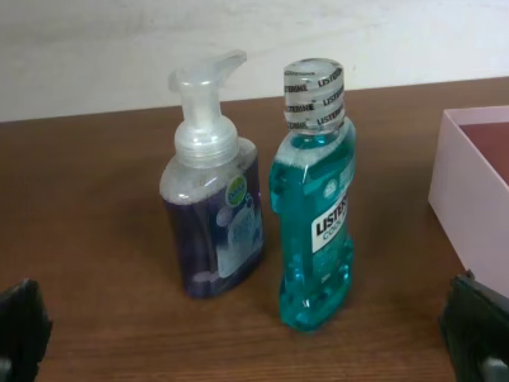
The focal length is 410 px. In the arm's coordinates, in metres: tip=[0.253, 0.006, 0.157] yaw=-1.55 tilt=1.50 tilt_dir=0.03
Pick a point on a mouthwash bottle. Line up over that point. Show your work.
Mouthwash bottle: pixel (314, 200)
Going straight down, the gripper lands: below the image
Offset right in the image ≈ 0.030 m
Offset up in the image ≈ 0.110 m
Image right, in the arm's axes = (cos(yaw), sin(yaw)) = (cos(-1.55), sin(-1.55)) = (0.021, -1.000)
Image up, in the arm's axes = (-sin(yaw), cos(yaw)) = (1.000, 0.021)
Move = offset right × image right + offset up × image up = 0.030 × (0.021, -1.000) + 0.110 × (1.000, 0.021) = (0.111, -0.028) m
Goal = tip + move = (0.253, 0.006) + (0.111, -0.028) = (0.364, -0.022) m
Length of the move = √(0.111² + (-0.028)²) = 0.114 m
Lined up before the move (within 0.02 m)? 0.114 ≥ 0.02, so no
